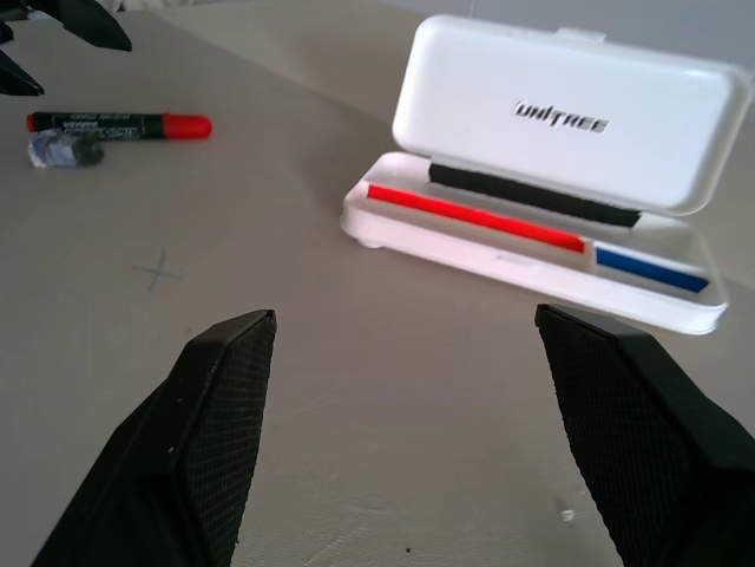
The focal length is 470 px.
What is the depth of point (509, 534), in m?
0.154
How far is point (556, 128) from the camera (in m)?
0.261
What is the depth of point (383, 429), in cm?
18.4
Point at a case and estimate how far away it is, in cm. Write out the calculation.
Location: (565, 119)
Endpoints: (394, 118), (707, 199)
Apparent size = sqrt((707 - 394)^2 + (199 - 118)^2) = 323 px
Actual size: about 18.1 cm
Distance from the camera = focal length * actual size / apparent size = 470 * 18.1 / 323 = 26.3 cm
